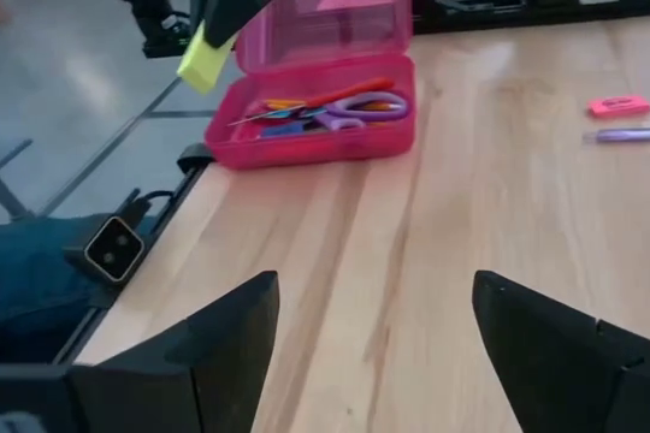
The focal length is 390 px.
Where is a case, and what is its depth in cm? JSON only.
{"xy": [318, 46], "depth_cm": 49.5}
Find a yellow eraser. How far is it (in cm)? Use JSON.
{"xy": [204, 60], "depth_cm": 21.9}
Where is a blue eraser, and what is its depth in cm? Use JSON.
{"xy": [294, 130], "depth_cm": 41.1}
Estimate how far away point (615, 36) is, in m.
0.442
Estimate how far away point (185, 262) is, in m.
0.340
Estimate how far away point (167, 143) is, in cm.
209.9
